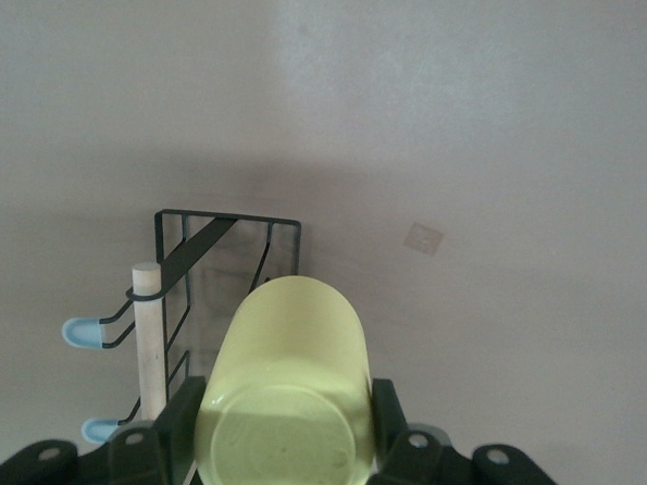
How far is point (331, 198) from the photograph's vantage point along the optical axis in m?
0.367

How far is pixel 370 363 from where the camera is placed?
41.2 cm

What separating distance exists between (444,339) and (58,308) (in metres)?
0.380

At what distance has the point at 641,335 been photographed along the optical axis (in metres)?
0.390

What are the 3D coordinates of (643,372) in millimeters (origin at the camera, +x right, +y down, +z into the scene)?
(305, 124, 401)

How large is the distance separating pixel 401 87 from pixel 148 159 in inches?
8.78

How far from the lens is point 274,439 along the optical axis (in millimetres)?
131

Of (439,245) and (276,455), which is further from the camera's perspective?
(439,245)

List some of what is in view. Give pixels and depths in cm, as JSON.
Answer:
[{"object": "yellow cup", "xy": [290, 395], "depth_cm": 12.9}]

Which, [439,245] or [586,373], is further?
[586,373]

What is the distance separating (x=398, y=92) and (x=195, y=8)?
17.4 centimetres

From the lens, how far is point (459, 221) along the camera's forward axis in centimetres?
36.8

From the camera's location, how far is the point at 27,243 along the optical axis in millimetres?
393

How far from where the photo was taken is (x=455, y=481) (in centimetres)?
10.4

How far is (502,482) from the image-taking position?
95 millimetres

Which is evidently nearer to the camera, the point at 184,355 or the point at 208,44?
the point at 208,44

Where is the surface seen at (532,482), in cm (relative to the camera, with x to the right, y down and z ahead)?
(4.8, 5.5, 9.6)

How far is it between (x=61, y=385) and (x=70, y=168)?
0.235m
